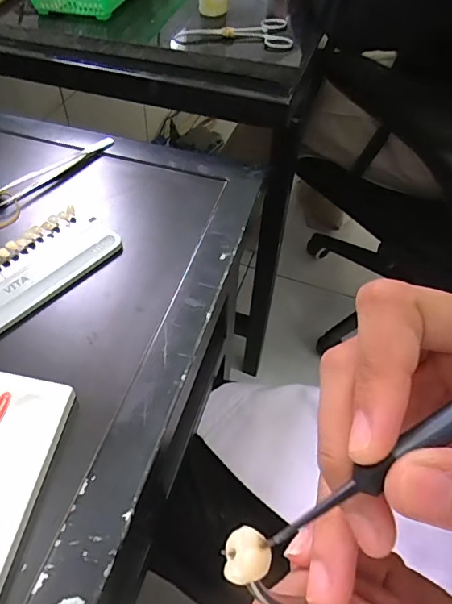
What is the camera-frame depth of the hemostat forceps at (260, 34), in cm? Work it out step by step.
Opposite edges: (170, 41), (294, 41)
True span parallel to the image plane ≈ 13.3 cm
Span in the image = 294 - 170 = 124 px
Focal length ≈ 450 px
Distance = focal length * true span / span in the image = 450 * 13.3 / 124 = 48.3 cm
